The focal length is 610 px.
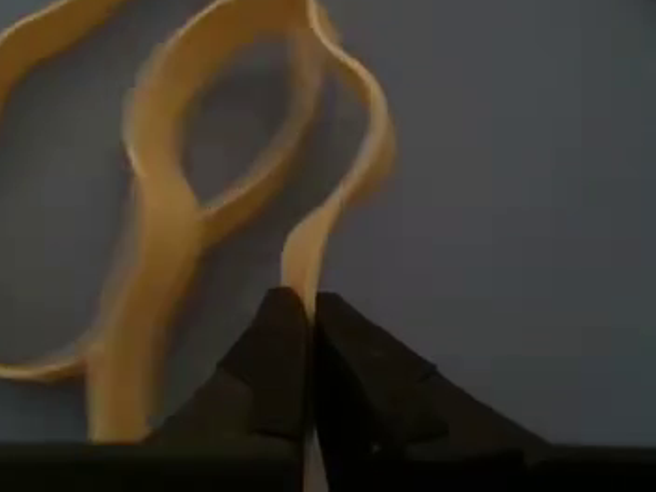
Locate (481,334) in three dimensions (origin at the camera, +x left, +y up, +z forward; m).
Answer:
(-0.038, -0.022, 0.157)

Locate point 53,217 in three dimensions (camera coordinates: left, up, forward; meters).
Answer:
(0.074, 0.008, 0.155)

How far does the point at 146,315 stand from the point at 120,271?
0.072 ft

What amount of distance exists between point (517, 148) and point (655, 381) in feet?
0.222

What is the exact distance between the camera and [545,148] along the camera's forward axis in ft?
0.572

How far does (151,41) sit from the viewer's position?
0.571 feet

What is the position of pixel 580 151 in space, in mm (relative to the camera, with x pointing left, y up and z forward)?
(-69, 26, 175)

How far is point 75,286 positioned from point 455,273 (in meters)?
0.098

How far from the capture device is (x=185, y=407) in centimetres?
6.5

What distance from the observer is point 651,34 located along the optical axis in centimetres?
18.9

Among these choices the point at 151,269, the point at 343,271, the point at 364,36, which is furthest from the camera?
the point at 364,36

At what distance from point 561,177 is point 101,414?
133mm

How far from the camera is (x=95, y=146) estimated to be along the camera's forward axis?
0.162m

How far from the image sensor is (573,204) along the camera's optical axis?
17.0 cm

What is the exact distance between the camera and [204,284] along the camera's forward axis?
0.504 feet

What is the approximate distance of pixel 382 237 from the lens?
16.2 cm

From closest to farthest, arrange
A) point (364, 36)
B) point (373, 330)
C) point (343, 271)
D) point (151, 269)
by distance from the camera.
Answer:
point (373, 330), point (151, 269), point (343, 271), point (364, 36)

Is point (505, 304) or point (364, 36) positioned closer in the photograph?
point (505, 304)

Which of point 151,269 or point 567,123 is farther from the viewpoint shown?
point 567,123

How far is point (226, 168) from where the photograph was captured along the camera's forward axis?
0.164m

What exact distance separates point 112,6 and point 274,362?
0.145 meters

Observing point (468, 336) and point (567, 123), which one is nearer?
point (468, 336)

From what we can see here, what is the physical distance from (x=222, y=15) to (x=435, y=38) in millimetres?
65
